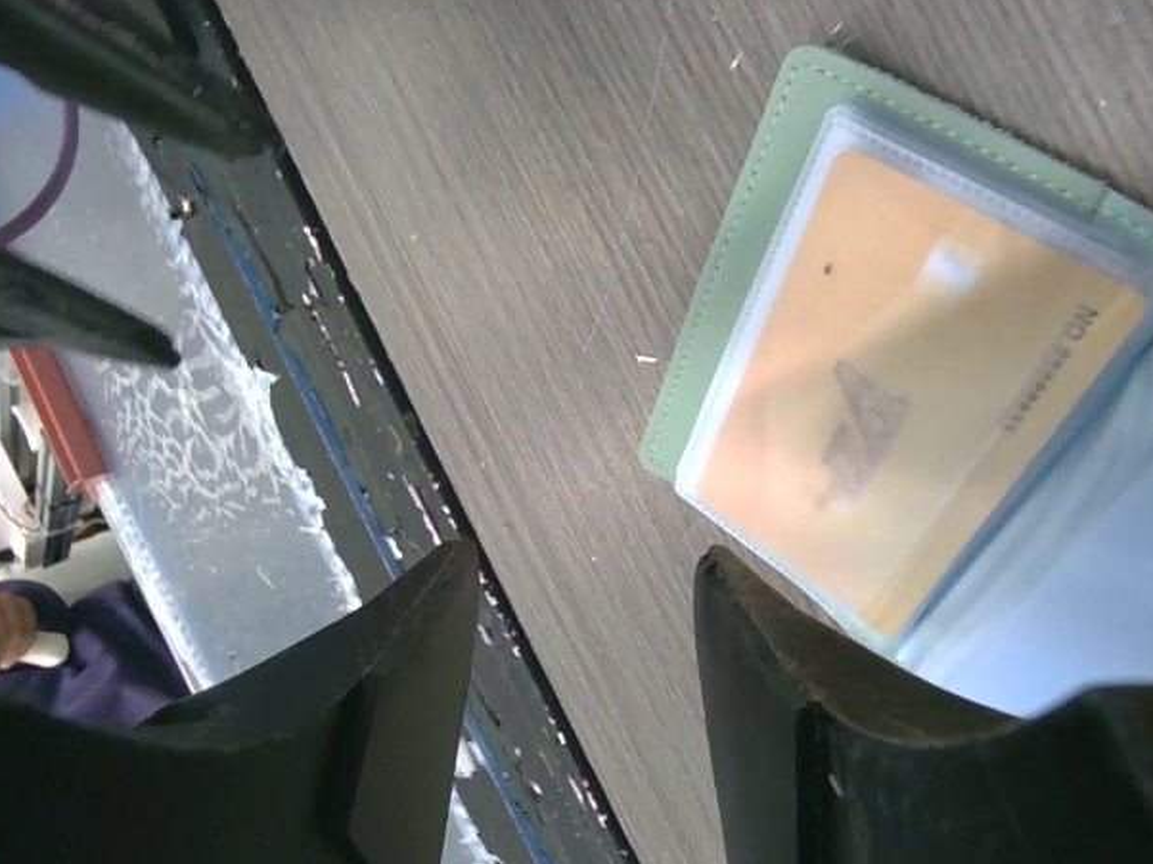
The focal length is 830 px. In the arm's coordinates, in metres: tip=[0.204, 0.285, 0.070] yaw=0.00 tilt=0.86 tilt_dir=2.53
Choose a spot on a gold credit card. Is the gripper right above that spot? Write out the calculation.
Gold credit card: pixel (943, 334)
Going straight down, the gripper lands at: (739, 474)
Error right in the image ~ 0.039 m
Error up in the image ~ 0.039 m
Image right, in the arm's axes = (cos(yaw), sin(yaw)) = (cos(0.00), sin(0.00)) = (1.000, 0.000)
Image up, in the arm's axes = (-sin(yaw), cos(yaw)) = (0.000, 1.000)
Move = error right * image right + error up * image up = 0.039 * (1.000, 0.000) + 0.039 * (0.000, 1.000) = (0.039, 0.039) m
Target = tip + move = (0.204, 0.285) + (0.039, 0.039) = (0.243, 0.324) m
Distance to move = sqrt(0.039**2 + 0.039**2) = 0.055 m
Lined up (within 0.02 m)? 0.055 >= 0.02, so no
